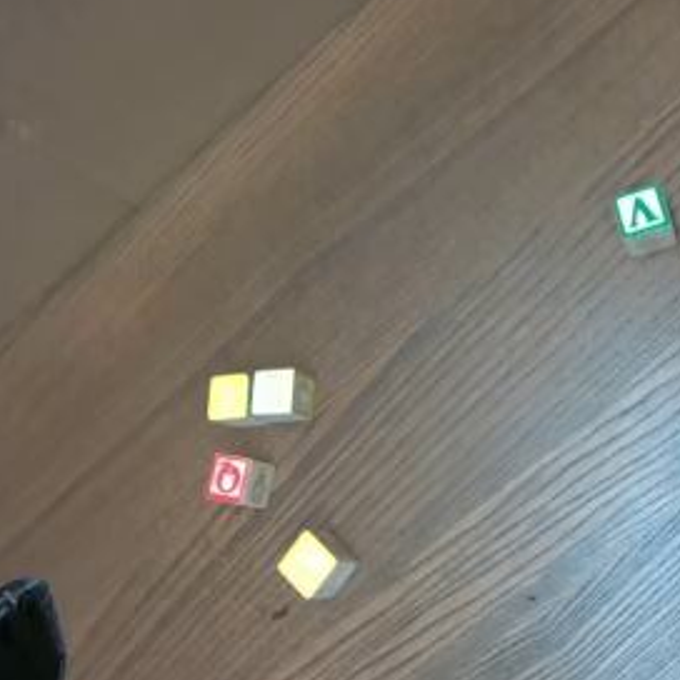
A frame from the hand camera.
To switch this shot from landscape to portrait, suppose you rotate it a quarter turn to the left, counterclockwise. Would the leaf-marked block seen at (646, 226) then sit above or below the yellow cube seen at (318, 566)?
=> above
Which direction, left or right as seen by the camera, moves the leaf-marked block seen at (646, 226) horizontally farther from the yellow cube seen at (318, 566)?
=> right
